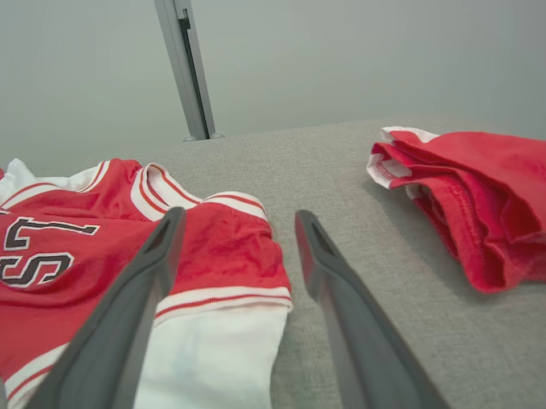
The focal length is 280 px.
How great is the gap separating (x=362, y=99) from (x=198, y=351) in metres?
0.63

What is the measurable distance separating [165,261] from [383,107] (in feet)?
2.22

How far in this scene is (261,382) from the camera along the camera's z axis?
0.12 metres

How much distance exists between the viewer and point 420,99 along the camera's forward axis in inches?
25.30

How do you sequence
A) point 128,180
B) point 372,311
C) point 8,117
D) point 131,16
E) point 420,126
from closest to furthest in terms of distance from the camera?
point 372,311 < point 128,180 < point 420,126 < point 131,16 < point 8,117

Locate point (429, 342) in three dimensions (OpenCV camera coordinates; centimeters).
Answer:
(8.0, 7.1, 15.0)

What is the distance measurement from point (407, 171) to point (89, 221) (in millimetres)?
244

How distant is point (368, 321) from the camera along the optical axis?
0.07 meters

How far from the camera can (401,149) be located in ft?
0.74

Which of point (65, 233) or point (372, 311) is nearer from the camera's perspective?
point (372, 311)

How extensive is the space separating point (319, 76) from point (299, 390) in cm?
59.4

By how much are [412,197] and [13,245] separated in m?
0.29

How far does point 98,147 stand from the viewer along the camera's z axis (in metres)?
0.65

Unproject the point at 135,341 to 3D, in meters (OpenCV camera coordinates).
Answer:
(-0.032, 0.032, 0.062)

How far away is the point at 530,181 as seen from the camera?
191mm

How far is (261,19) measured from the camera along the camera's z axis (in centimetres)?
52.5

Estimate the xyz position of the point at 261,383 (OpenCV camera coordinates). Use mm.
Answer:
(-5, 81, 125)

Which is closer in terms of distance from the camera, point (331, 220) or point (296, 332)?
point (296, 332)

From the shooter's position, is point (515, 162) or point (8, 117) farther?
point (8, 117)

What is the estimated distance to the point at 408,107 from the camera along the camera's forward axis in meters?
0.65

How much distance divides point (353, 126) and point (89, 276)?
337mm

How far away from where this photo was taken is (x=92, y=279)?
0.548 feet

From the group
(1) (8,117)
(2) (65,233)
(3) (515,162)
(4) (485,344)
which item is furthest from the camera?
(1) (8,117)
